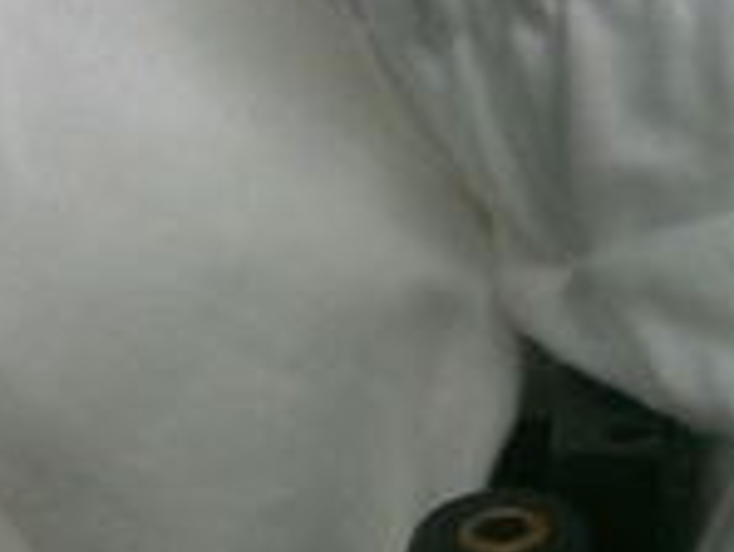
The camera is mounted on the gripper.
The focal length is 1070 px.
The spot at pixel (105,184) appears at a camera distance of 107 millimeters.
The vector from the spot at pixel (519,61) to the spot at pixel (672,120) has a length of 13 millimeters.
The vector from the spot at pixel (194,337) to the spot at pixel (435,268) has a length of 22 millimeters.
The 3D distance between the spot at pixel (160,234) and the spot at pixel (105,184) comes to 7 millimeters.
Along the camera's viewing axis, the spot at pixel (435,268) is 101 millimeters out.
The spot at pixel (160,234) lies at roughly 104 millimeters from the camera.
